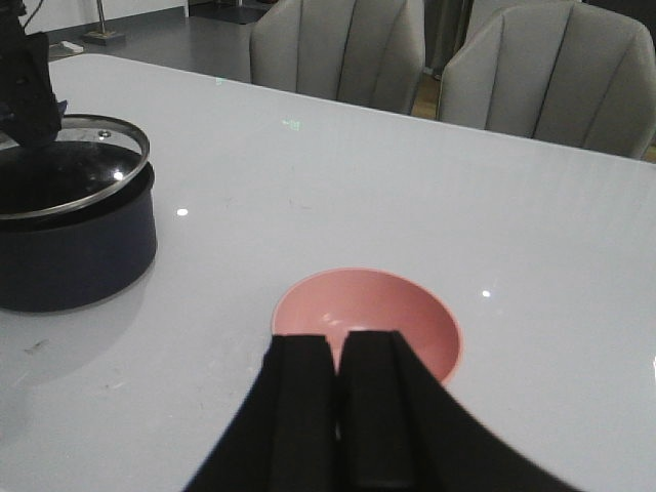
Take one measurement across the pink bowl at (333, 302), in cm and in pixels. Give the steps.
Physical size ≈ 13.2 cm
Edge pixels: (277, 306), (460, 333)
Size in the image = sqrt((460 - 277)^2 + (333 - 306)^2) = 185 px
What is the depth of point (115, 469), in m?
0.314
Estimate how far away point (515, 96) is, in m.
1.224
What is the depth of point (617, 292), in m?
0.505
